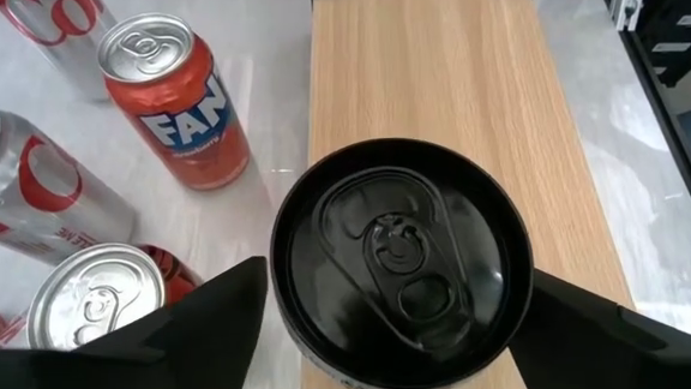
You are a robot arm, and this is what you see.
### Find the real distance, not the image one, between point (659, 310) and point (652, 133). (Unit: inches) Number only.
6.1

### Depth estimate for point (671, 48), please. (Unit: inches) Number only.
21.2

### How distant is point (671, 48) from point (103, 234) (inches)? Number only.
27.9

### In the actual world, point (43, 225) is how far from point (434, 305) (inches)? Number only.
9.2

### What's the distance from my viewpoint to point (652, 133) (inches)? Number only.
13.4

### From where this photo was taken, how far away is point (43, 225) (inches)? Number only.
8.6

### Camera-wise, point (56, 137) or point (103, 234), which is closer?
point (103, 234)

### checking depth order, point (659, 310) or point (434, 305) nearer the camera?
point (434, 305)

